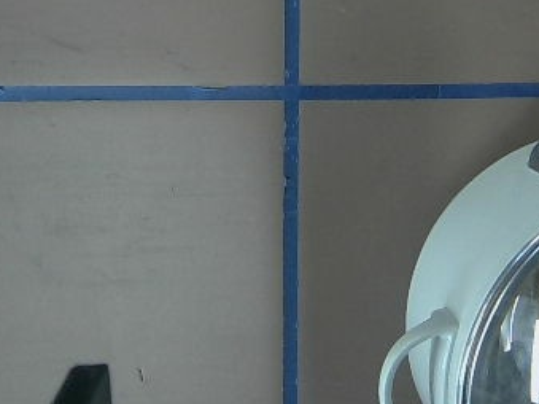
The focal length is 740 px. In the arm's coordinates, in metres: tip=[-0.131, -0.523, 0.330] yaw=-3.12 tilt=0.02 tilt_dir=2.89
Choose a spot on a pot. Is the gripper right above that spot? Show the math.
Pot: pixel (460, 253)
Where the gripper would land: (284, 146)
Gap right in the picture ≈ 0.095 m
Gap up in the picture ≈ -0.050 m
Picture right, in the arm's axes = (cos(yaw), sin(yaw)) = (cos(-3.12), sin(-3.12)) = (-1.000, -0.022)
Picture up, in the arm's axes = (-sin(yaw), cos(yaw)) = (0.022, -1.000)
Move = gap right × picture right + gap up × picture up = 0.095 × (-1.000, -0.022) + (-0.050) × (0.022, -1.000) = (-0.096, 0.048) m
Target = tip + move = (-0.131, -0.523) + (-0.096, 0.048) = (-0.227, -0.475) m
Distance to move = √((-0.096)² + 0.048²) = 0.107 m
Lined up (within 0.02 m)? 0.107 ≥ 0.02, so no
